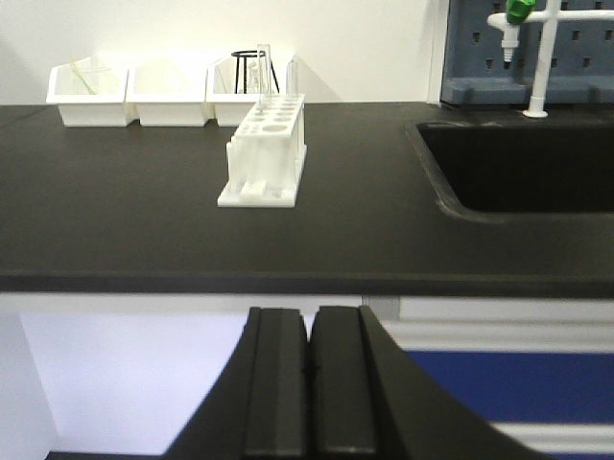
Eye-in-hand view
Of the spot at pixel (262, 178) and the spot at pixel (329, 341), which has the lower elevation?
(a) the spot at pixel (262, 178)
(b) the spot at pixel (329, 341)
a
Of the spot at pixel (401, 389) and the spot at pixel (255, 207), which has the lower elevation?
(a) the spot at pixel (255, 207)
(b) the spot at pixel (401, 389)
a
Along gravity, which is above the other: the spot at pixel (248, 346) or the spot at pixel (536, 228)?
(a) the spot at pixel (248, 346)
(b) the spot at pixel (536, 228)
a
